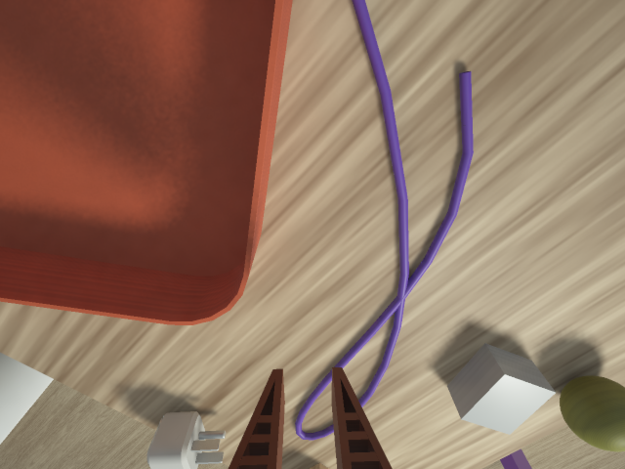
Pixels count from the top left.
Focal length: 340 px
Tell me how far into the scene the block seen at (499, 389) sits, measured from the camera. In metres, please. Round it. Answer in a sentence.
I'd say 0.19 m.
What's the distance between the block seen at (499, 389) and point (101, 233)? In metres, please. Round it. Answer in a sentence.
It's about 0.23 m.
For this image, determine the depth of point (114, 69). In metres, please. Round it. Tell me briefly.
0.14 m, roughly.
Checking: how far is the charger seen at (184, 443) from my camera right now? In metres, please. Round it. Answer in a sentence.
It's roughly 0.21 m from the lens.
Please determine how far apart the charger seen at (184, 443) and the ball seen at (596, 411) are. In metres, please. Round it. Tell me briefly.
Straight line: 0.24 m.
